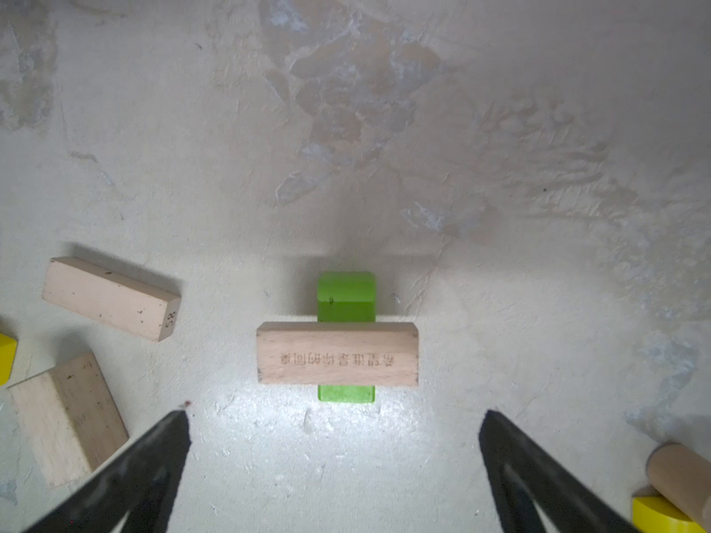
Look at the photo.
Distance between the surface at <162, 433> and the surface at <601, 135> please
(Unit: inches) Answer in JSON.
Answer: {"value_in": 9.3}
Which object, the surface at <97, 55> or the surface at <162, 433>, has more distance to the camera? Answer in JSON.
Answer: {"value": "surface at <97, 55>"}
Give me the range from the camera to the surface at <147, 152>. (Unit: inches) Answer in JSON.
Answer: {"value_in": 6.8}
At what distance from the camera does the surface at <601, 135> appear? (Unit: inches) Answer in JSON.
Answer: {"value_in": 6.8}
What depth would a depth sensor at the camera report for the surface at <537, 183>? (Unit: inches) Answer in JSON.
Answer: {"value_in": 6.9}
